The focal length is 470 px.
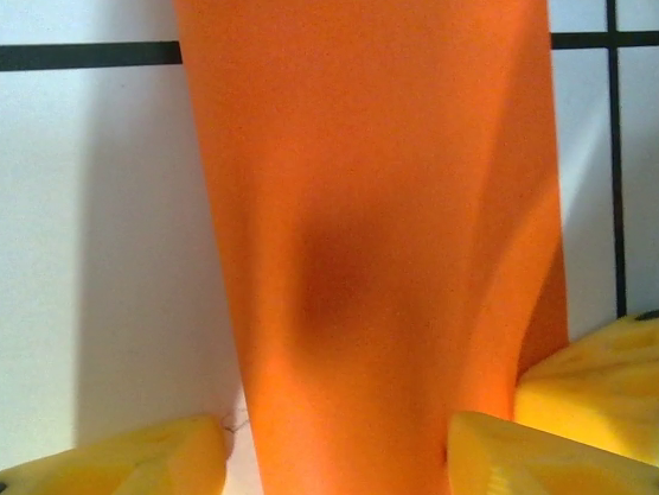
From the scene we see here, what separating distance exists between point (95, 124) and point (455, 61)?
0.073m

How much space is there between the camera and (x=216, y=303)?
0.089m

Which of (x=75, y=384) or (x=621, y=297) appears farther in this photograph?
(x=621, y=297)

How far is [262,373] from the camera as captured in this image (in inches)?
3.60

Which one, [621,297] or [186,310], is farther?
[621,297]

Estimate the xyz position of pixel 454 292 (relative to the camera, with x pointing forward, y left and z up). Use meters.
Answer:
(0.106, -0.028, -0.010)

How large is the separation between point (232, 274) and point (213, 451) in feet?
0.113

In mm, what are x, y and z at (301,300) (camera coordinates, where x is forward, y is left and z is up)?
(93, 5, -11)

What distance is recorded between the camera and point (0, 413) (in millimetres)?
77

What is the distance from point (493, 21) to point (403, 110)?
0.103 feet

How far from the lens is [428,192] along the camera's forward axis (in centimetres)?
10.2

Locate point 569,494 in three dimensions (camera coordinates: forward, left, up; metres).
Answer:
(0.072, -0.038, -0.039)

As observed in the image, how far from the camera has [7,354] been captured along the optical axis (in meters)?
0.076

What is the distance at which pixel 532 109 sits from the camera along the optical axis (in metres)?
0.112

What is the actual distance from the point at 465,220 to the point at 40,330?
0.087m

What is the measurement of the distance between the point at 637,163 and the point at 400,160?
0.074m

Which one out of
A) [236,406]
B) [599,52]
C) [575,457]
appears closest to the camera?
[575,457]

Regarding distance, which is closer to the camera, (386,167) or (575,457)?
(575,457)

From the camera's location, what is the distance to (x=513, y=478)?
0.065 m

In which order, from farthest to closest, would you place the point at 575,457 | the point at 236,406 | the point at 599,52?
1. the point at 599,52
2. the point at 236,406
3. the point at 575,457

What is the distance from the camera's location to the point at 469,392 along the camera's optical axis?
11.1 centimetres

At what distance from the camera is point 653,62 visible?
0.126 metres

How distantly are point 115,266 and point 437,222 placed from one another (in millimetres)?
66
